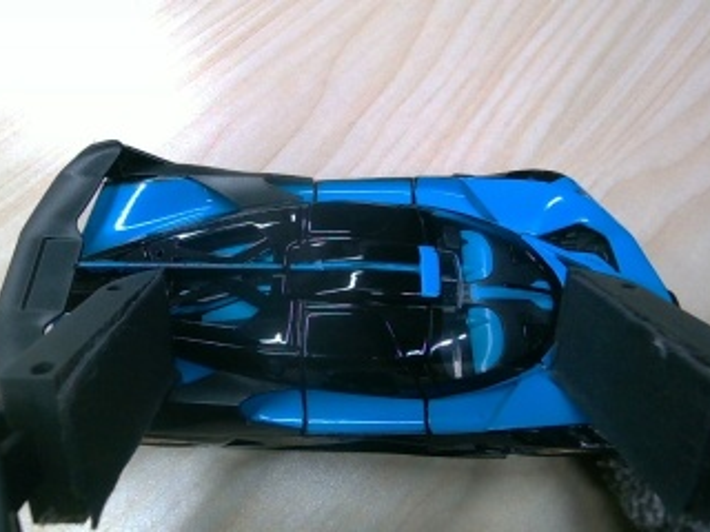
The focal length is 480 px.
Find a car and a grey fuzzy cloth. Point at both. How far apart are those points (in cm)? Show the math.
Car: at (364, 291), depth: about 10.3 cm
Grey fuzzy cloth: at (642, 506), depth: about 9.5 cm
Offset in the image plane: about 6.9 cm
Depth offset = 10.3 - 9.5 = 0.8 cm
Distance = sqrt(offset in the image plane^2 + depth offset^2) = sqrt(6.9^2 + 0.8^2) = 6.9 cm
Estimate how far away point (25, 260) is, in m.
0.091
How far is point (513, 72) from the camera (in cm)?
17.6
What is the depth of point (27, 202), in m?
0.155
